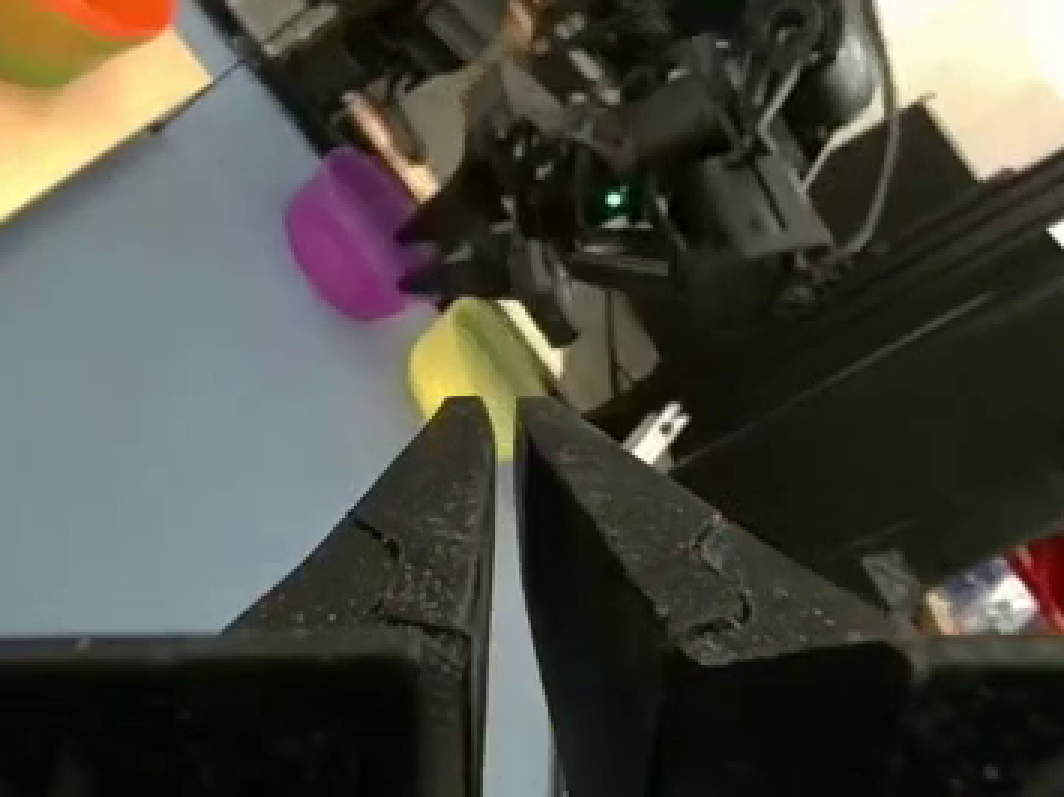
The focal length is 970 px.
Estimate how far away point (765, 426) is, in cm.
321.4
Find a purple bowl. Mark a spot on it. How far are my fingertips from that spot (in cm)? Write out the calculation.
Where the fingertips would meet: at (503, 443), depth ~ 11.0 cm
Purple bowl: at (349, 208), depth ~ 63.6 cm
Forward = object depth - fingertip depth = 63.6 - 11.0 = 52.6 cm
Right of the fingertips ~ -5.2 cm
Down from the fingertips ~ -6.2 cm
Straight-line distance = sqrt(forward**2 + right**2 + down**2) = sqrt(52.6**2 + (-5.2)**2 + (-6.2)**2) = 53.2 cm
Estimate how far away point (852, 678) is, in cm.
3.9
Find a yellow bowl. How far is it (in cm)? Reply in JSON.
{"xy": [475, 358], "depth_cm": 69.6}
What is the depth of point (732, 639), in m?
0.057
